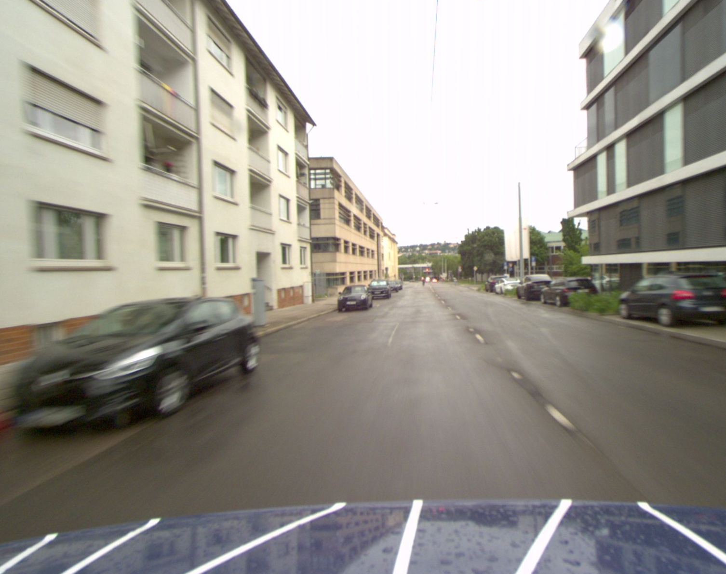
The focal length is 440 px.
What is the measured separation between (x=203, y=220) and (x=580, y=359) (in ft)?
44.6

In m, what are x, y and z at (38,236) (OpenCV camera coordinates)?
(-6.69, -1.06, 10.21)

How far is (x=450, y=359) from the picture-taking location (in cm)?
883

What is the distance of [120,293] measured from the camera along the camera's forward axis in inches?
485

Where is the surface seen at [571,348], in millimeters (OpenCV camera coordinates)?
(4701, 1363, 9292)

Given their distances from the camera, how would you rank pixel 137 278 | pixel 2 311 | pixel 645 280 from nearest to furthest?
pixel 2 311, pixel 137 278, pixel 645 280

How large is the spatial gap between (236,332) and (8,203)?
527cm

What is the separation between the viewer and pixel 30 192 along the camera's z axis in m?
9.79

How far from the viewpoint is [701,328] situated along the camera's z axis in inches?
438

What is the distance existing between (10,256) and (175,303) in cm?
560

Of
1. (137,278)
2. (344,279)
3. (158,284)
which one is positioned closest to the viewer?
(137,278)

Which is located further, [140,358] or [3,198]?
[3,198]

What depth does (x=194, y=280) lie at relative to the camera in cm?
1593

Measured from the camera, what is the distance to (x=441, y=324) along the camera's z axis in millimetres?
15397

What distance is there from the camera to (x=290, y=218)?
27378 millimetres

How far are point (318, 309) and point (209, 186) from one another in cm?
968

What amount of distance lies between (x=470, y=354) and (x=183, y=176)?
477 inches

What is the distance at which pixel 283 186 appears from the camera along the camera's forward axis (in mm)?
25768

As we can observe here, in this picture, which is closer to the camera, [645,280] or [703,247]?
[703,247]

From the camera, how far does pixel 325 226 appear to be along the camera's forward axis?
52716 mm

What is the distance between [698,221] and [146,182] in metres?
20.6

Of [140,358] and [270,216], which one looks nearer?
[140,358]

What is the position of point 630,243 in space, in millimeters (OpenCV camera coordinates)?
(15075, -2421, 22758)
